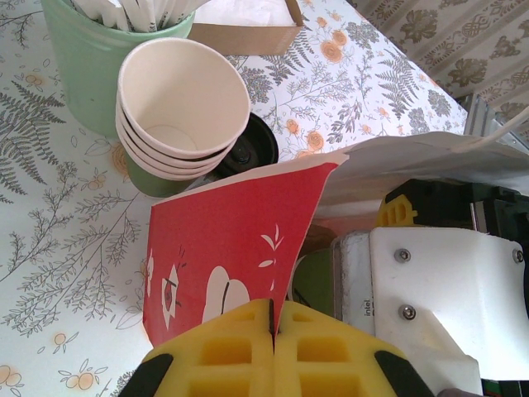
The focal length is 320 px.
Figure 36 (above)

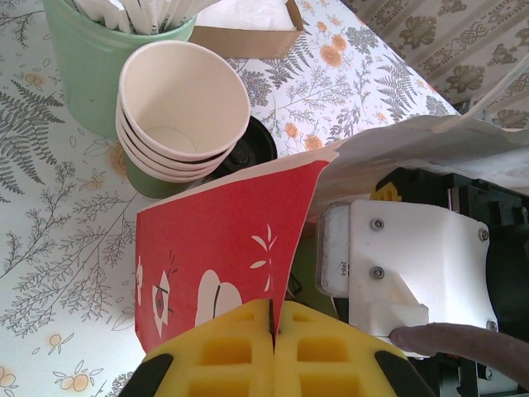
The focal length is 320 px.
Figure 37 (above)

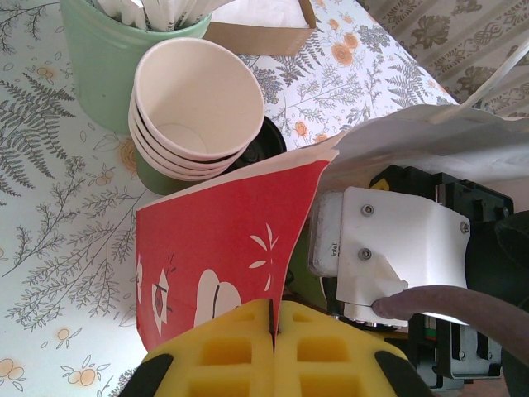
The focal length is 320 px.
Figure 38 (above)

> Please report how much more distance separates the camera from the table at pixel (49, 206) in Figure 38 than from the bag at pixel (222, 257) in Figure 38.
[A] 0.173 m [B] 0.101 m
A
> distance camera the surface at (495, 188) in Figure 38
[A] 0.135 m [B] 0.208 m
B
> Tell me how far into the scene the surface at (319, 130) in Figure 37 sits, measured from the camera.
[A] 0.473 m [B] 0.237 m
A
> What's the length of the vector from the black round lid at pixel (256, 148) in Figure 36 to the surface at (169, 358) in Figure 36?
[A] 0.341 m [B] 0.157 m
A
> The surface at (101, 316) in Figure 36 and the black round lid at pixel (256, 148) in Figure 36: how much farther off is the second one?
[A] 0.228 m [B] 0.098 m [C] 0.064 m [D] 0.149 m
B
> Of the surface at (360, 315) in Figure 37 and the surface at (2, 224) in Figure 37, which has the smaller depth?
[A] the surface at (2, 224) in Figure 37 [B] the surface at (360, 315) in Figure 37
B
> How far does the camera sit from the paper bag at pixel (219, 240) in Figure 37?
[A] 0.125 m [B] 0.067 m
A
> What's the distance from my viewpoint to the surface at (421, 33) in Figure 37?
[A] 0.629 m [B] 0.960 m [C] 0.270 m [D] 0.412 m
A
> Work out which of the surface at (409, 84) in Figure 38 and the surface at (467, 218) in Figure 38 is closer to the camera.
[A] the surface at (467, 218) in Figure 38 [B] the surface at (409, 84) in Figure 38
A
